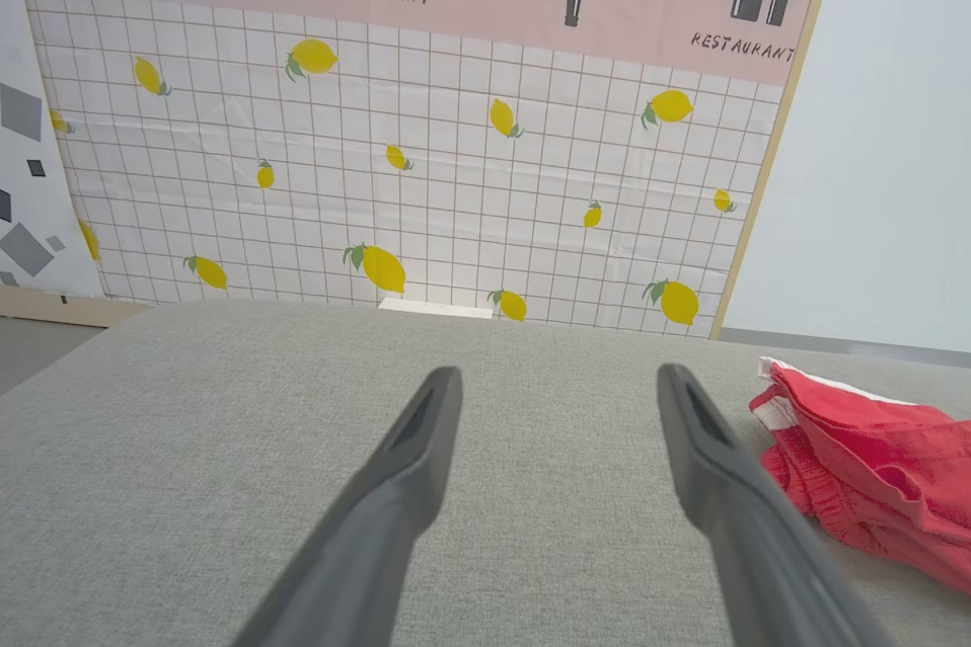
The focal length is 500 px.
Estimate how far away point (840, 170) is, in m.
1.036
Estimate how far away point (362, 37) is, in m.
0.774
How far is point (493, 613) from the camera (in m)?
0.215
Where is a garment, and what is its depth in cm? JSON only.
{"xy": [889, 469], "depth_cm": 24.1}
